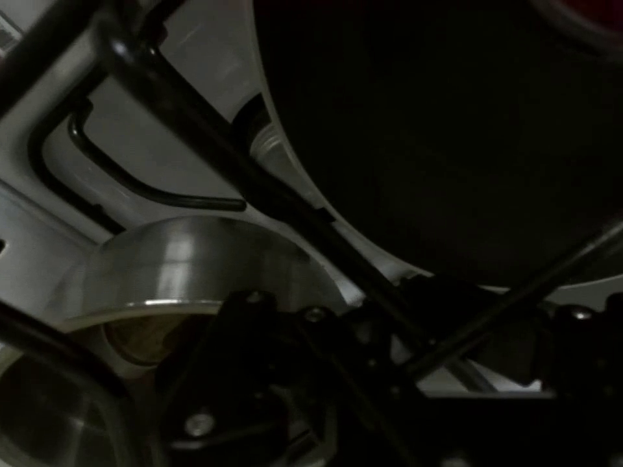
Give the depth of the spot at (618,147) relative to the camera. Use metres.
0.214 m
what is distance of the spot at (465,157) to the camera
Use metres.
0.226 m
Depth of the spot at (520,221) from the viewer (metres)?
0.230 m
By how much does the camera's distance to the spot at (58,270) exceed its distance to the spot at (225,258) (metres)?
0.082 m
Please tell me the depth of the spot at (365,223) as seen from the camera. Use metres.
0.204 m
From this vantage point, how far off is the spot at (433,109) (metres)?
0.212 m
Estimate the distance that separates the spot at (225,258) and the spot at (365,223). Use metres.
0.061 m
